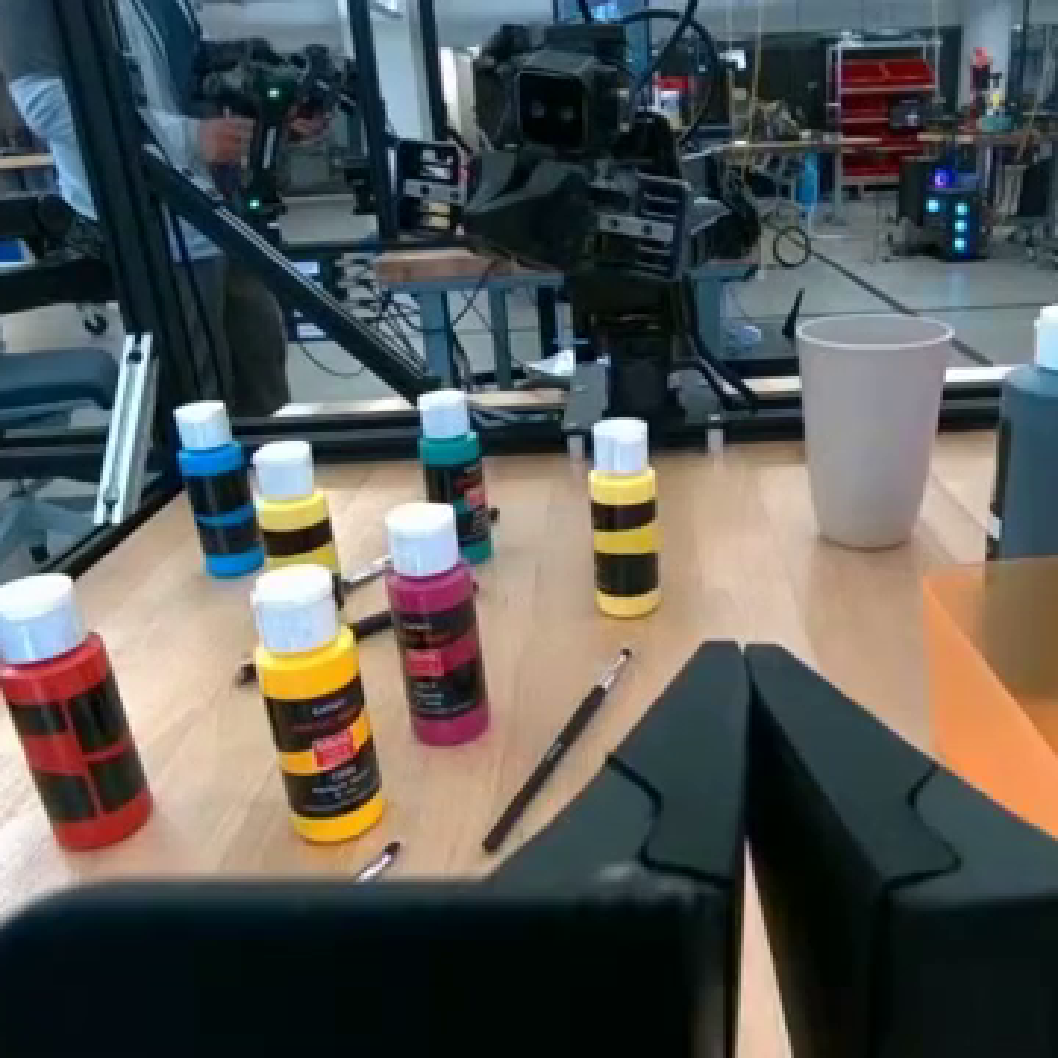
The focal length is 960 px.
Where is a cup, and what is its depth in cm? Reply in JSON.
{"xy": [868, 433], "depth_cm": 52.3}
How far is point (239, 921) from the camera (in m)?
0.034
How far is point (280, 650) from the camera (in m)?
0.319
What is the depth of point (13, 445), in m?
0.766
